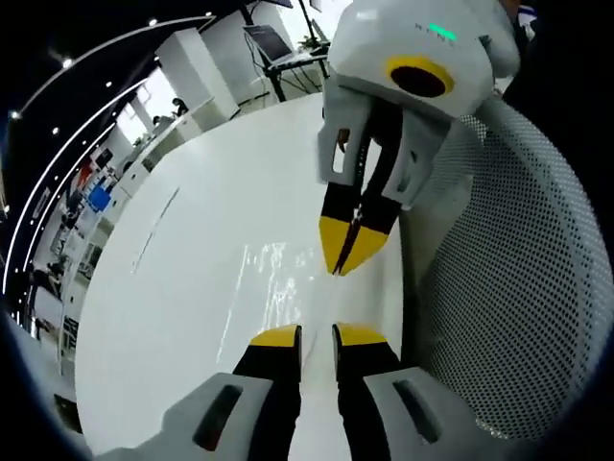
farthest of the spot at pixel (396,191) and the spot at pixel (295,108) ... The spot at pixel (295,108)
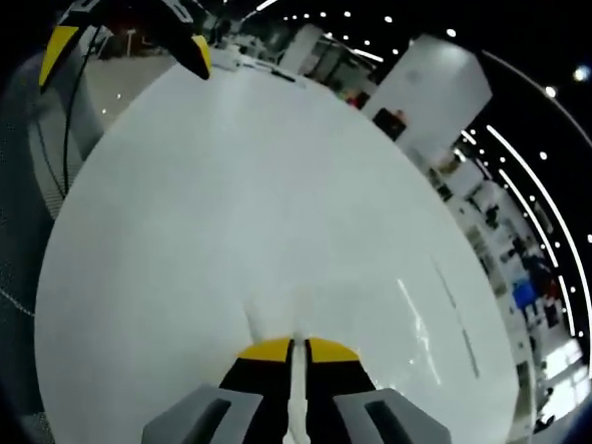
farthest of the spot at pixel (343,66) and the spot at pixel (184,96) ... The spot at pixel (343,66)
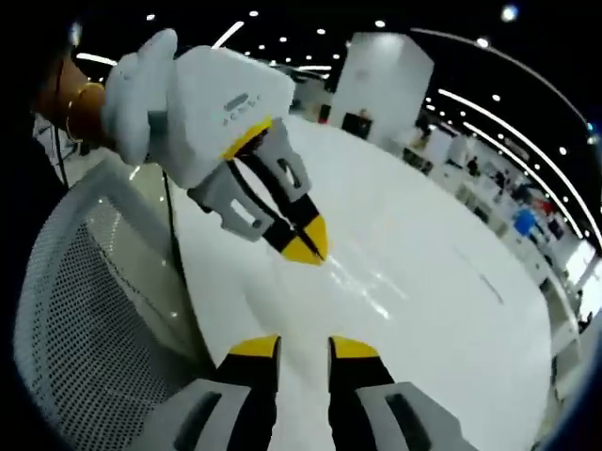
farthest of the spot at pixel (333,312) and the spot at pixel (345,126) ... The spot at pixel (345,126)
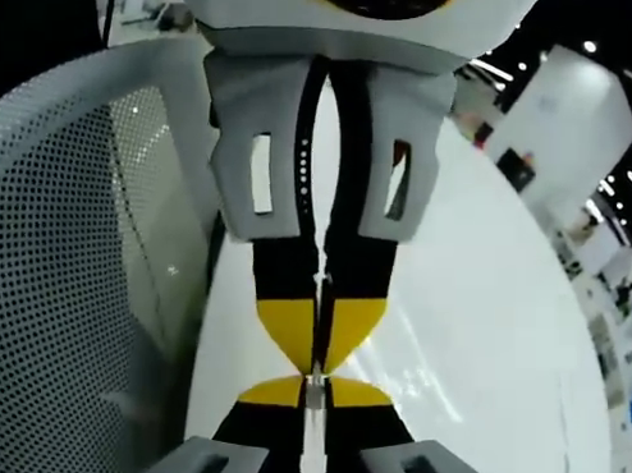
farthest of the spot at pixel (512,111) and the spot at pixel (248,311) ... The spot at pixel (512,111)
